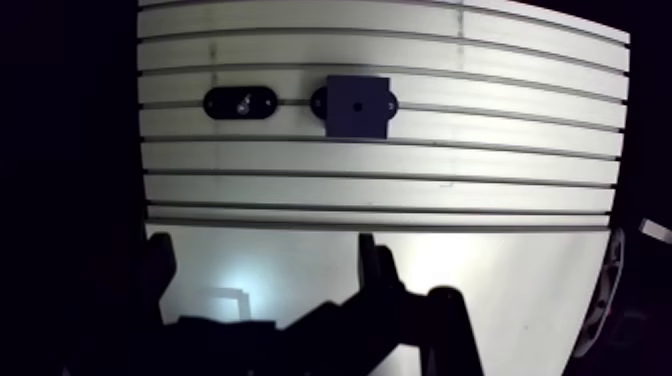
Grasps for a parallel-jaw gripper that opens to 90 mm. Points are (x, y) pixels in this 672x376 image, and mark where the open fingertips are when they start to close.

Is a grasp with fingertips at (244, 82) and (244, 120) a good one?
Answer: Yes

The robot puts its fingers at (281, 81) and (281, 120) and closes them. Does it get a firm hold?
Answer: No

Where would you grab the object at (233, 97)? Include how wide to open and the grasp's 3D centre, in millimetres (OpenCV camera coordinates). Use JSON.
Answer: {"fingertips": [[239, 124], [240, 79]], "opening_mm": 64, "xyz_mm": [-127, -133, 508]}

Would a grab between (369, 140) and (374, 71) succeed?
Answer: Yes

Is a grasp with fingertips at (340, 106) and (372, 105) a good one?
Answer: No

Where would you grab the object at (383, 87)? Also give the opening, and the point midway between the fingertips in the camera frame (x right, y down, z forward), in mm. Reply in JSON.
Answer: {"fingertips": [[320, 105], [392, 106]], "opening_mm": 90, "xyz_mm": [31, -116, 474]}

